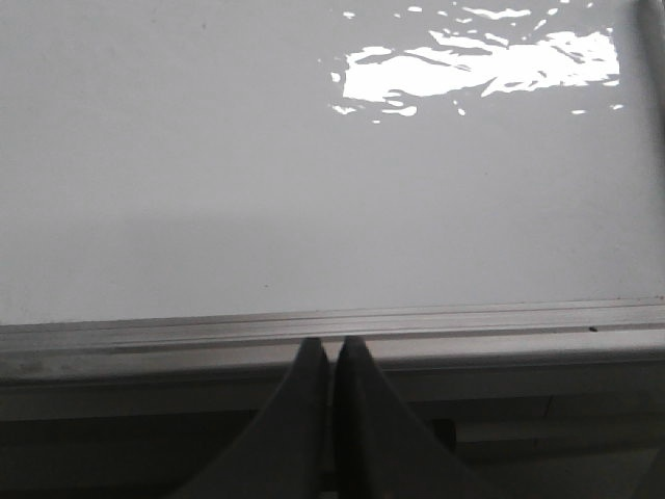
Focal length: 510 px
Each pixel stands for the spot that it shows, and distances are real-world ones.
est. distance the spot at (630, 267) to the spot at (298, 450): 6 in
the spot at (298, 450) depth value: 3 in
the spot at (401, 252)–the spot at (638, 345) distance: 3 in
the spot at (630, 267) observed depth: 7 in
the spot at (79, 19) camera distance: 8 in
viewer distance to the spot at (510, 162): 8 in
